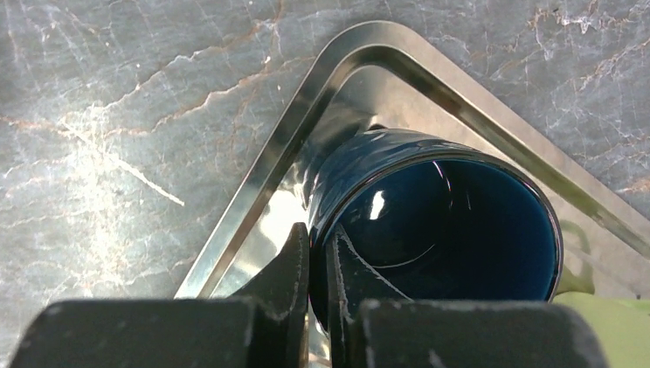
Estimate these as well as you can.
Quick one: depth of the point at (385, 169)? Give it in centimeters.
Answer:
11.7 centimeters.
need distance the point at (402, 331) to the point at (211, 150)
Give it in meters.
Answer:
0.177 meters.
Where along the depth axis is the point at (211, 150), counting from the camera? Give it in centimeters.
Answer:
19.4 centimeters.
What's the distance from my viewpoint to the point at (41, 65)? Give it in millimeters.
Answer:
169 millimeters.
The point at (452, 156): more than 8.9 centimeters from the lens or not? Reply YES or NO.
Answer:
YES.
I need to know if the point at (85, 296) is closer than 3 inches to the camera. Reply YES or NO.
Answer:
NO.
